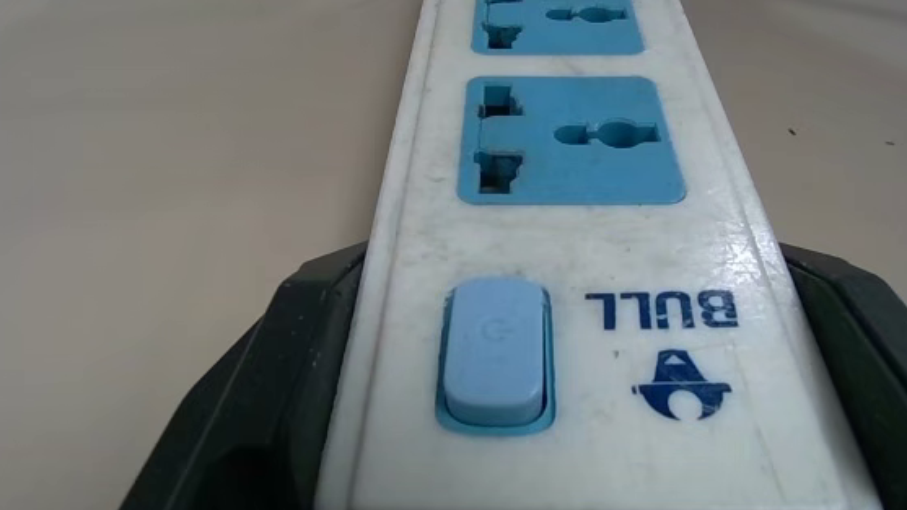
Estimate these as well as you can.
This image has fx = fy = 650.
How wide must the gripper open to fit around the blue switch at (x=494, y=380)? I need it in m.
approximately 0.012 m
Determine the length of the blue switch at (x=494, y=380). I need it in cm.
approximately 1.8 cm
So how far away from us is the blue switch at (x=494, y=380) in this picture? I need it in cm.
approximately 6.8 cm
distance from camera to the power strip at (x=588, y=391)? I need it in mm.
approximately 70 mm
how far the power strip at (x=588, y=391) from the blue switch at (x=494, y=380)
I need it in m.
approximately 0.011 m
